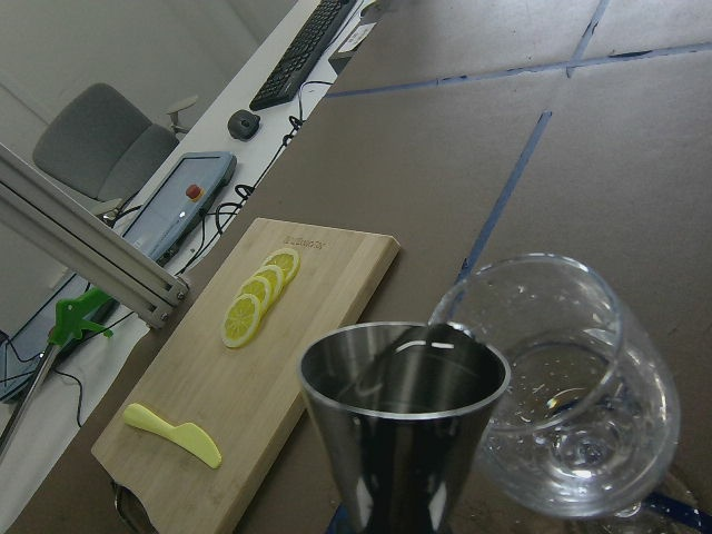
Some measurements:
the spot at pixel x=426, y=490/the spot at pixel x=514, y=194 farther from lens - The spot at pixel x=514, y=194.
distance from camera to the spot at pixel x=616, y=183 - 42 cm.
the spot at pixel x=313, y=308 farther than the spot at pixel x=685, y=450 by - 22 cm.
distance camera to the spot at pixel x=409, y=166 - 59 cm.
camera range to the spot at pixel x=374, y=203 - 58 cm.
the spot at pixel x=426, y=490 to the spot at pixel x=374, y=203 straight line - 47 cm.
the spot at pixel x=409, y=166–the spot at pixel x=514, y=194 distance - 15 cm.
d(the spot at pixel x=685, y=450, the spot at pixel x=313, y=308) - 32 cm.
